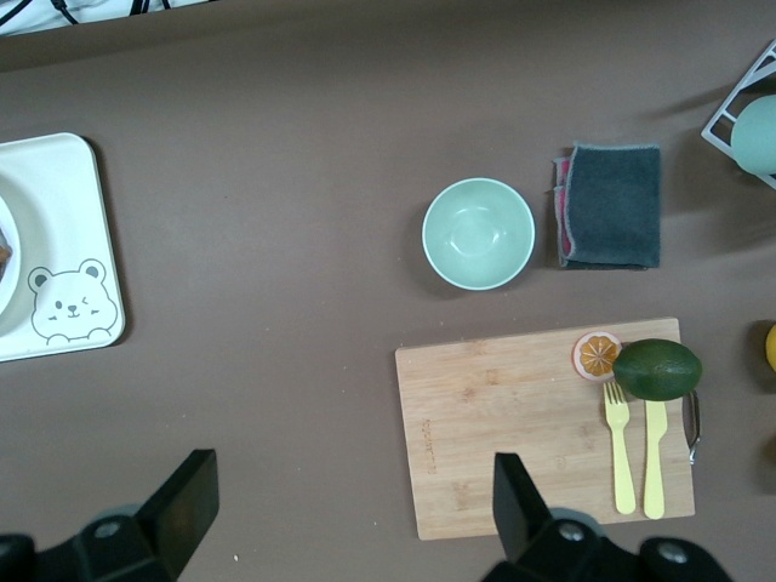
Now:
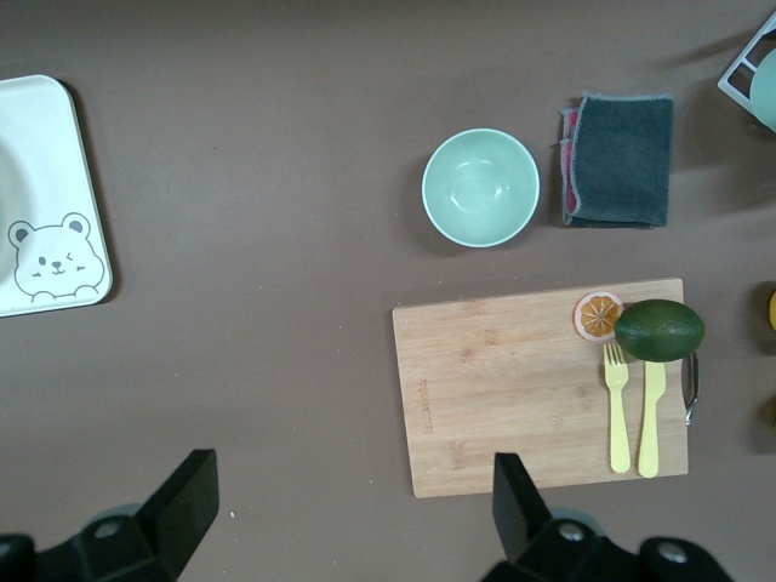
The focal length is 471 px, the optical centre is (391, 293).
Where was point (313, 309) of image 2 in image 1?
[318, 351]
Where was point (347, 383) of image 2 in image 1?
[351, 424]
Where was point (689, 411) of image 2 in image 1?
[692, 450]
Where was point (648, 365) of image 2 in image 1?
[648, 404]
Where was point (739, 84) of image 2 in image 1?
[721, 133]
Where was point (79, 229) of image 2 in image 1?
[95, 274]
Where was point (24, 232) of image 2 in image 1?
[43, 277]
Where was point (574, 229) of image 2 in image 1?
[570, 271]
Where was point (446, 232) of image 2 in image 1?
[446, 275]
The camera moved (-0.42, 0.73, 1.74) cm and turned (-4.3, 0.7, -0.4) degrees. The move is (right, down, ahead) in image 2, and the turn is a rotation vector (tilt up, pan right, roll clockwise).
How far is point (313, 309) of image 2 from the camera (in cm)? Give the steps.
Same point in image 1: (318, 351)
Lens distortion: small
Without the rotation = (318, 351) rotated by (4.3, -0.7, 0.4) degrees = (312, 315)
Parallax in y = 315 − 309 = 6 px, too small to triangulate
Estimated depth ≈ 56.3 cm
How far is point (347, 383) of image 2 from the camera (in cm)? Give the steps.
Same point in image 1: (351, 424)
Lens distortion: small
Without the rotation = (351, 424) rotated by (4.3, -0.7, 0.4) degrees = (345, 386)
Parallax in y = 386 − 383 = 3 px, too small to triangulate
Estimated depth ≈ 57.4 cm
